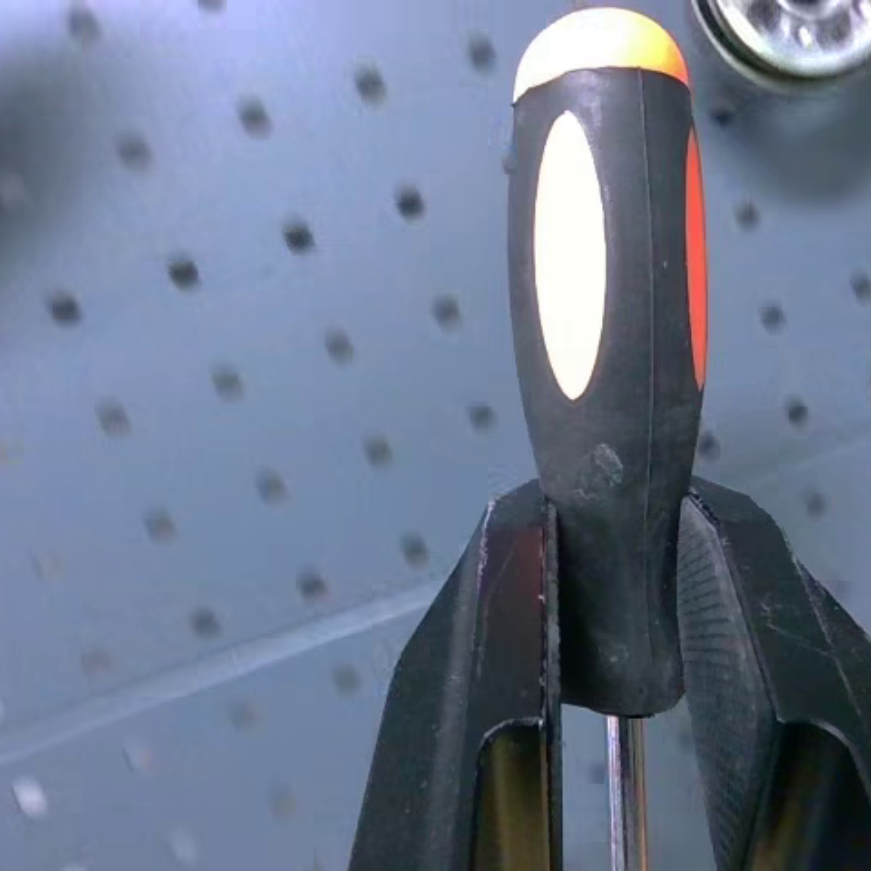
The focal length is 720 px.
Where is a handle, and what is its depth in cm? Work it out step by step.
Location: (608, 262)
Opposite edges: (518, 362), (704, 362)
Apparent span = 704 - 518 = 186 px
Actual span ~ 2.3 cm
Distance from the camera = focal length * actual span / apparent span = 720 * 2.3 / 186 = 8.9 cm
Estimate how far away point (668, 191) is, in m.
0.083
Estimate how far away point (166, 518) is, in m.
0.169
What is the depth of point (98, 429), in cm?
16.3
